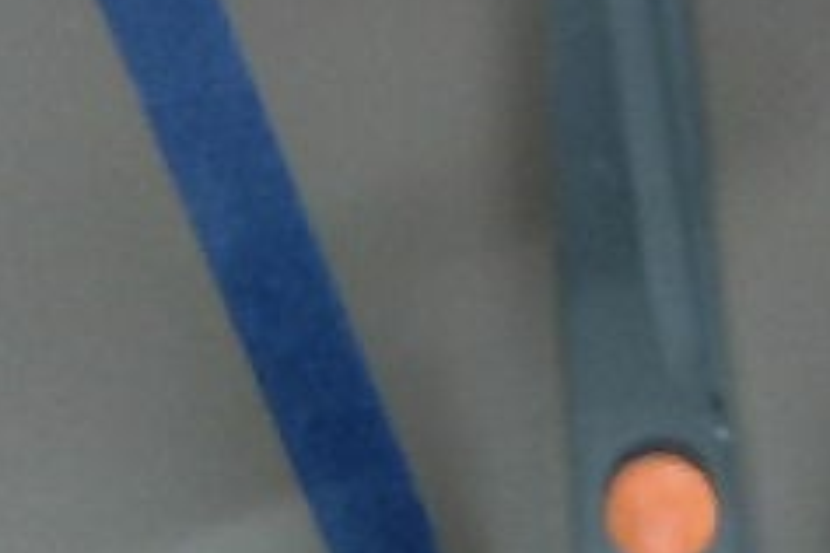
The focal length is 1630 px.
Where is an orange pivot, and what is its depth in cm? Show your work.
Pixel: (660, 502)
Edges: (607, 511), (719, 511)
Apparent size = 719 - 607 = 112 px
Real size ≈ 1.0 cm
Depth = focal length · real size / apparent size = 1630 · 1.0 / 112 = 14.6 cm
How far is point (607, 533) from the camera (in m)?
0.15
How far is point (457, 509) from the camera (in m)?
0.15
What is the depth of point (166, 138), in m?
0.14
